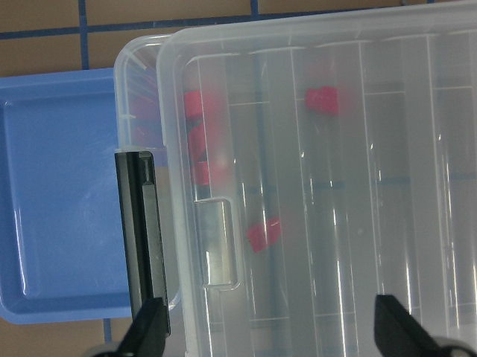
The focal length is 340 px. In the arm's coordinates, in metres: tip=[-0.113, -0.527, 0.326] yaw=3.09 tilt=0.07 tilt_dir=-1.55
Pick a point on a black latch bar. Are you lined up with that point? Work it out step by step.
Black latch bar: at (141, 230)
Where the gripper would land: (250, 211)
Error right in the picture ≈ -0.099 m
Error up in the picture ≈ 0.009 m, after correcting for the viewing angle (in raw pixels, the point is below the landing spot)
Picture right, in the arm's axes = (cos(yaw), sin(yaw)) = (cos(3.09), sin(3.09)) = (-0.999, 0.052)
Picture up, in the arm's axes = (-sin(yaw), cos(yaw)) = (-0.052, -0.999)
Move = error right × picture right + error up × picture up = -0.099 × (-0.999, 0.052) + 0.009 × (-0.052, -0.999) = (0.098, -0.014) m
Target = tip + move = (-0.113, -0.527) + (0.098, -0.014) = (-0.015, -0.541) m
Distance to move = √(0.098² + (-0.014)²) = 0.099 m
Lined up (within 0.02 m)? 0.099 ≥ 0.02, so no
